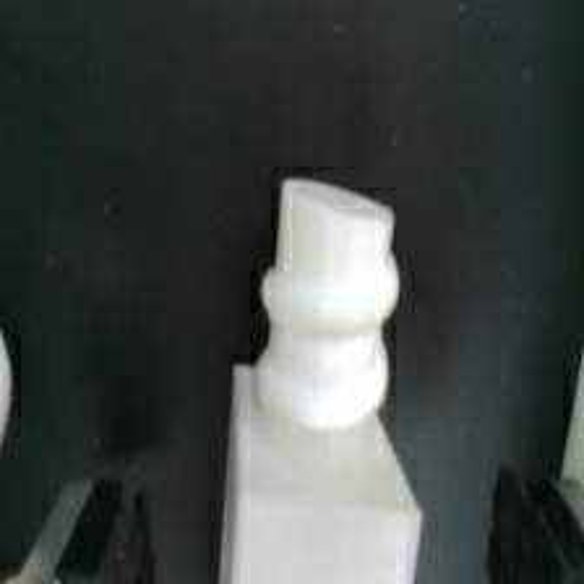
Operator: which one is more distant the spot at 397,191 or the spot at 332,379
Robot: The spot at 397,191.
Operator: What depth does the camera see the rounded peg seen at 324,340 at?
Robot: 6.7 centimetres.
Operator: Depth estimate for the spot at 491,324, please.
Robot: 10.1 centimetres.
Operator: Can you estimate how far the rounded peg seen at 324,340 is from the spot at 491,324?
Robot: 5.5 centimetres.
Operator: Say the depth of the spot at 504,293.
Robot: 10.0 centimetres.
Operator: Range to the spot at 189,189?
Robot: 8.6 centimetres.
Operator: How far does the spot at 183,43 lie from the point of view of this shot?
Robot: 8.2 centimetres.
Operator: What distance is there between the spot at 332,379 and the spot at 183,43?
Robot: 4.8 centimetres.
